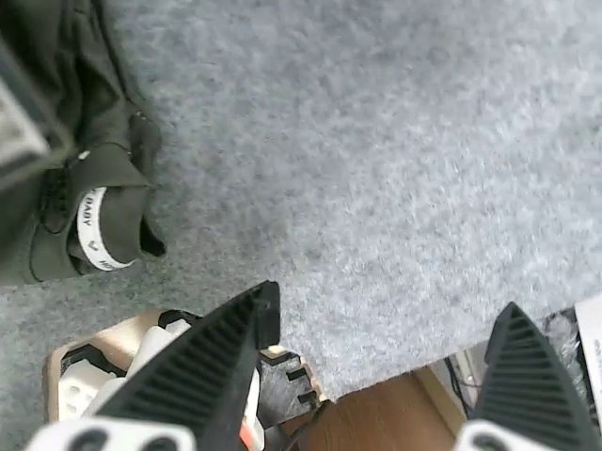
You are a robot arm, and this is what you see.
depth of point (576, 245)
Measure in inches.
9.5 inches
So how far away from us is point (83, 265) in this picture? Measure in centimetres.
19.2 centimetres
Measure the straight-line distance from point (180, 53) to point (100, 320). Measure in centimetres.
13.7 centimetres
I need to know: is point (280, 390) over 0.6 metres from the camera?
No
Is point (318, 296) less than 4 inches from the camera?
No
